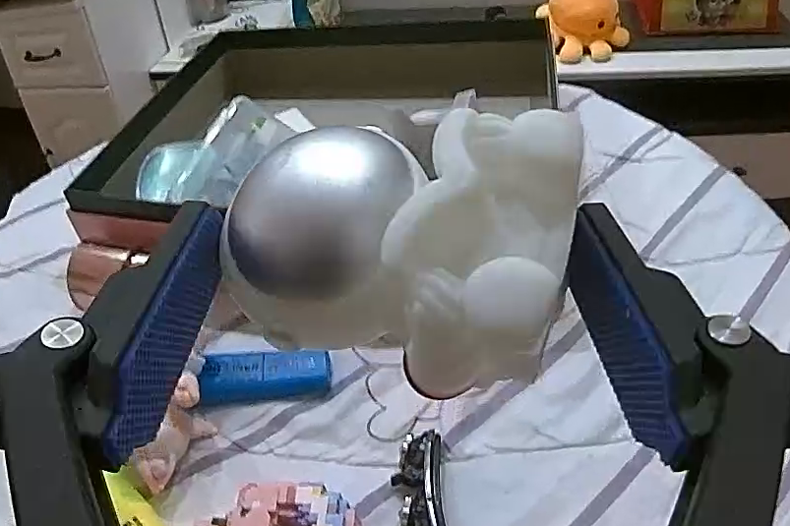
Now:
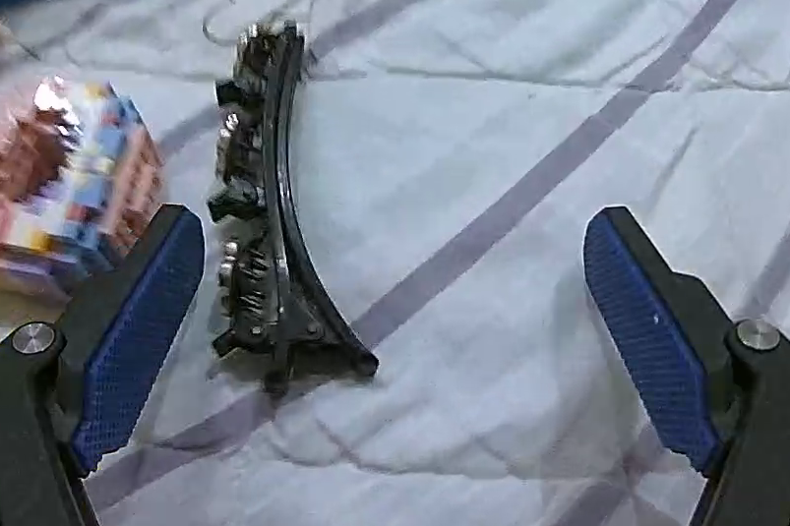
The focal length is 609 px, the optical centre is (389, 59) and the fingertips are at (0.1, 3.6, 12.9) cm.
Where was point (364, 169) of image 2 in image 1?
[487, 515]
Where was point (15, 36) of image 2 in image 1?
[222, 433]
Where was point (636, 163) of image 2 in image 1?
[659, 485]
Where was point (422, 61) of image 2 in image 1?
[518, 442]
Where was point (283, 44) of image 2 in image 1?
[429, 444]
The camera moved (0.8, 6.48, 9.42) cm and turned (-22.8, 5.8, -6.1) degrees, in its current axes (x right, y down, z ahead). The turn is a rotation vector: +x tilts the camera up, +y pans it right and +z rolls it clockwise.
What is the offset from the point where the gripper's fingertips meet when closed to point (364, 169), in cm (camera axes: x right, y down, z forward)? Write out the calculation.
In image 1: (487, 515)
Lens distortion: too large to triangulate
Depth ≈ 13.8 cm
Right of the camera = (x - centre x) · depth / focal length = (364 - 389) · 13.8 / 609 = -0.6 cm
Down from the camera = (y - centre y) · depth / focal length = (169 - 59) · 13.8 / 609 = 2.5 cm
Offset = (right, down, depth) - fingertips = (-0.6, 2.5, 13.8) - (0.1, 3.6, 12.9) = (-0.7, -1.1, 0.9) cm
Would the fingertips close on that exact spot? maybe
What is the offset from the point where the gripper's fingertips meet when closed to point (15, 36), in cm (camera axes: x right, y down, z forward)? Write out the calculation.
In image 1: (222, 433)
Lens distortion: too large to triangulate
Depth ≈ 16.8 cm
Right of the camera ≈ -12.0 cm
Down from the camera ≈ -0.7 cm
Offset = (right, down, depth) - fingertips = (-12.0, -0.7, 16.8) - (0.1, 3.6, 12.9) = (-12.1, -4.3, 3.9) cm
Would the fingertips close on that exact spot? no
